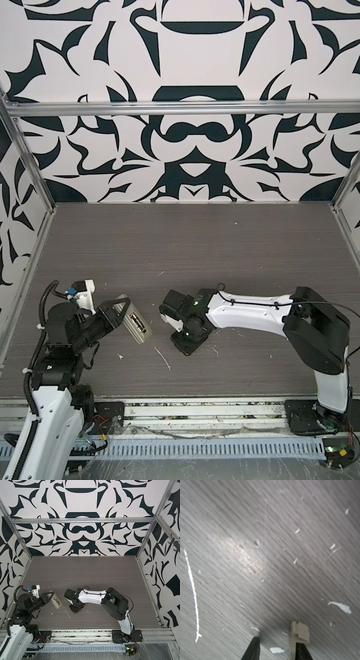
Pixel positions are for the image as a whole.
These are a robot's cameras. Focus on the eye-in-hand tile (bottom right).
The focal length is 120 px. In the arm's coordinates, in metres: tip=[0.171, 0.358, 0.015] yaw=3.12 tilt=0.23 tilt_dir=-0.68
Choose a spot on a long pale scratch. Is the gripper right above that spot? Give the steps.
Long pale scratch: pixel (194, 594)
Going straight down, the gripper lands at: (276, 639)
Offset right in the picture ~ -0.063 m
Offset up in the picture ~ 0.032 m
Picture right, in the arm's axes = (cos(yaw), sin(yaw)) = (cos(3.12), sin(3.12)) = (-1.000, 0.022)
Picture up, in the arm's axes = (-sin(yaw), cos(yaw)) = (-0.022, -1.000)
Move = offset right * picture right + offset up * picture up = -0.063 * (-1.000, 0.022) + 0.032 * (-0.022, -1.000) = (0.062, -0.033) m
Goal = tip + move = (0.171, 0.358) + (0.062, -0.033) = (0.233, 0.325) m
Length of the move = sqrt(0.062**2 + (-0.033)**2) = 0.070 m
Lined up (within 0.02 m)? 0.070 >= 0.02, so no
